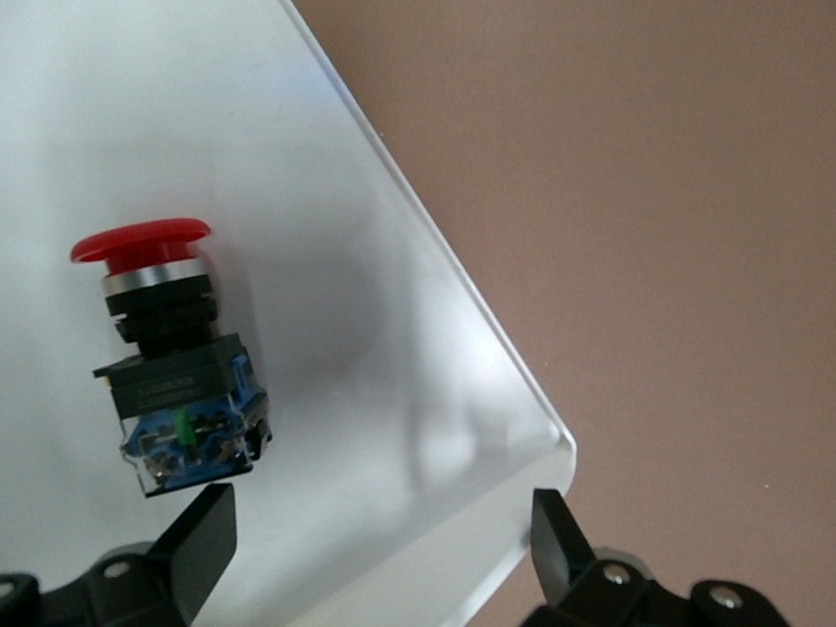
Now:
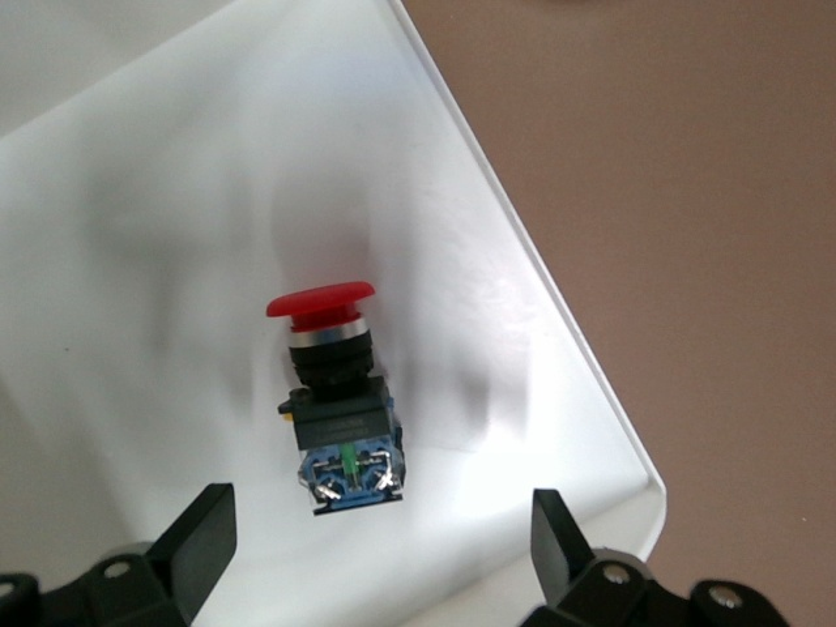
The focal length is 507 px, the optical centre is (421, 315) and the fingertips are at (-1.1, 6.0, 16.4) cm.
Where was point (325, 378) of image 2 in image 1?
[143, 329]
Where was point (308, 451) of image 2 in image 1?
[132, 420]
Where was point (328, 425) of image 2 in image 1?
[151, 386]
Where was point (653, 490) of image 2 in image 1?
[563, 446]
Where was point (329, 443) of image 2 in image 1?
[156, 408]
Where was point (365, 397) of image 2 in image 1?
[194, 351]
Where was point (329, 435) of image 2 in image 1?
[154, 399]
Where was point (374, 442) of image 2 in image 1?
[210, 404]
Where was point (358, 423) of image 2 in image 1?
[187, 382]
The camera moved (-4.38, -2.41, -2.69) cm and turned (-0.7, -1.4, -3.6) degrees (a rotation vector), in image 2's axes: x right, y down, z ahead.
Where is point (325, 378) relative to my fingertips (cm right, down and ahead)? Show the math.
In image 1: (143, 329)
Lens distortion: small
With the camera's turn undone = (143, 329) rotated by (0.7, 1.4, 3.6) degrees = (159, 306)
Disparity in x = 159 - 325 = -166 px
Pixels from centre = 159 - 421 = -262 px
Depth = (focal length × move right - pixels from centre × move ahead) / disparity = (507 × (-4.38) - (-262) × (-2.69)) / (-166) = (-2220.66 - 704.78) / (-166) = -2925.44 / (-166) = 17.6 cm
Right of the camera = (x - centre x) × depth / focal length = (325 - 421) × 17.6 / 507 = -3.3 cm
Down from the camera = (y - centre y) × depth / focal length = (378 - 315) × 17.6 / 507 = 2.2 cm
Offset = (right, down, depth) - fingertips = (-3.3, 2.2, 17.6) - (-1.1, 6.0, 16.4) = (-2.2, -3.8, 1.2) cm
Would closing now pinch that exact spot? no
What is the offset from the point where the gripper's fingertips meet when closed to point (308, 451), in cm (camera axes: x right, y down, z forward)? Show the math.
In image 1: (132, 420)
Lens distortion: small
With the camera's turn undone = (132, 420) rotated by (0.7, 1.4, 3.6) degrees = (143, 395)
Disparity in x = 143 - 308 = -165 px
Pixels from centre = 143 - 421 = -278 px
Depth = (focal length × move right - pixels from centre × move ahead) / disparity = (507 × (-4.38) - (-278) × (-2.69)) / (-165) = (-2220.66 - 747.82) / (-165) = -2968.48 / (-165) = 18.0 cm
Right of the camera = (x - centre x) × depth / focal length = (308 - 421) × 18.0 / 507 = -4.0 cm
Down from the camera = (y - centre y) × depth / focal length = (451 - 315) × 18.0 / 507 = 4.8 cm
Offset = (right, down, depth) - fingertips = (-4.0, 4.8, 18.0) - (-1.1, 6.0, 16.4) = (-2.9, -1.2, 1.6) cm
Would closing now pinch that exact spot? no
